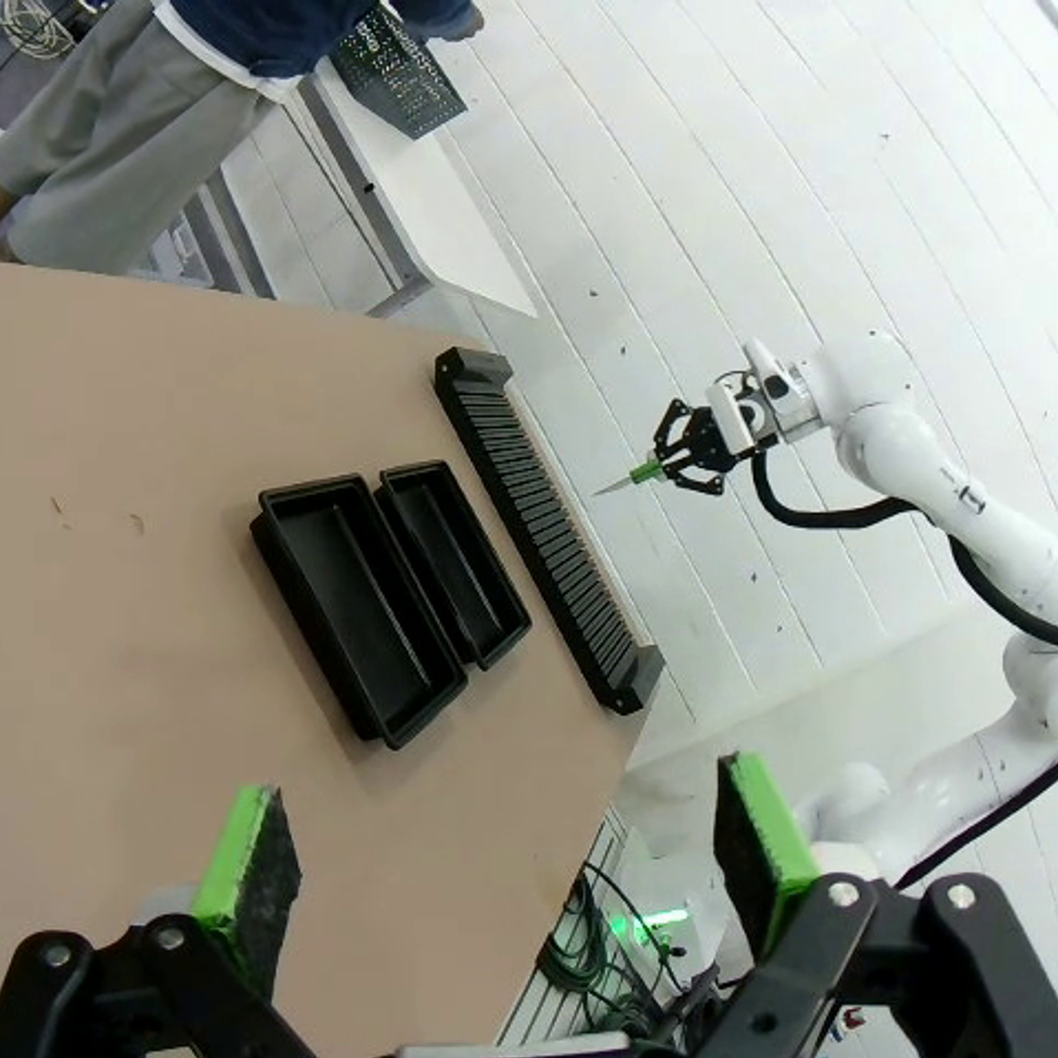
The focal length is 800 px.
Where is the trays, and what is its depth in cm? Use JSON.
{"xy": [392, 595], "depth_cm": 62.0}
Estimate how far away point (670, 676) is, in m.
2.089
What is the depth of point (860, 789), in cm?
95.1
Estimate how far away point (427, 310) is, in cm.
213.7
